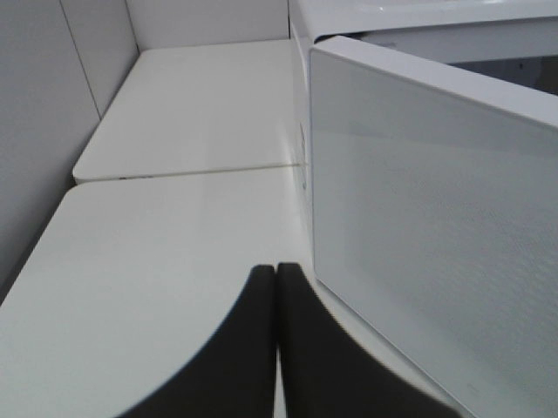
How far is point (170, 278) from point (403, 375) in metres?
0.25

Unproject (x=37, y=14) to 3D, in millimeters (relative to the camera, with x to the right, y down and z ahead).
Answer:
(-348, -256, 632)

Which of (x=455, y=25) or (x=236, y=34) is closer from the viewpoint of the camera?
(x=455, y=25)

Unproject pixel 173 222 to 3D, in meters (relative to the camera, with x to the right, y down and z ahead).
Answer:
(-0.131, 0.041, 0.546)

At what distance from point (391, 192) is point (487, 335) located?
0.357 ft

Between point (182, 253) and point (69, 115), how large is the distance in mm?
362

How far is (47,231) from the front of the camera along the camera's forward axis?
0.55 m

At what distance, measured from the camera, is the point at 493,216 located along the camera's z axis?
0.24 m

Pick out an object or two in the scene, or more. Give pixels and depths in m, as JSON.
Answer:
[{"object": "open microwave door", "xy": [427, 219], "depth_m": 0.281}]

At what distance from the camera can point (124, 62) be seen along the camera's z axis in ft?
3.23

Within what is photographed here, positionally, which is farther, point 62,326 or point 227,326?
point 62,326

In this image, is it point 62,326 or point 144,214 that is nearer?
point 62,326

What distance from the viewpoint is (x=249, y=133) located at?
2.370 feet

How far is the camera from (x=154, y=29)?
1.08 metres

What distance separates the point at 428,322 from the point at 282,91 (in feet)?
2.02

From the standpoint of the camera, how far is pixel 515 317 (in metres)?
0.25

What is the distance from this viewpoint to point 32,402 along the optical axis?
363mm

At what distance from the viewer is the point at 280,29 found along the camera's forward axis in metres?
1.10
